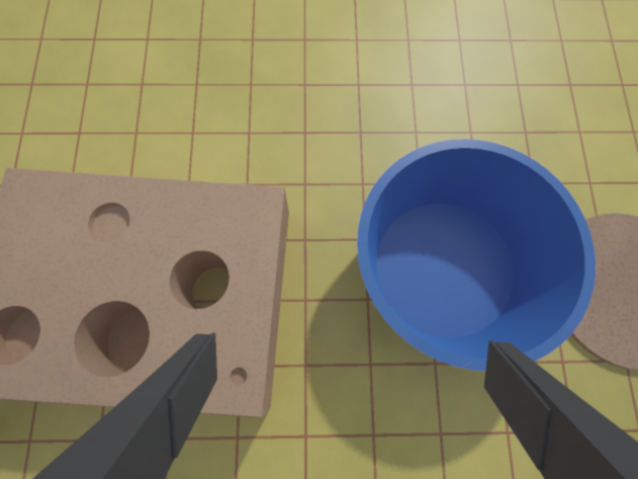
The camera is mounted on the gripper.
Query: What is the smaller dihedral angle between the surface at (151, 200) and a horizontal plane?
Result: Around 0 degrees
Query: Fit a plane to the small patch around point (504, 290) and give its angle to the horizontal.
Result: Around 0 degrees
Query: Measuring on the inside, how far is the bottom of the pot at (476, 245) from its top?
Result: Around 4.7 cm
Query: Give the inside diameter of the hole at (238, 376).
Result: Around 0.7 cm
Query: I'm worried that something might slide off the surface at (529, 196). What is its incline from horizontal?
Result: Around 77 degrees
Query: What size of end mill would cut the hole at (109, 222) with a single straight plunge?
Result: Around 2.0 cm
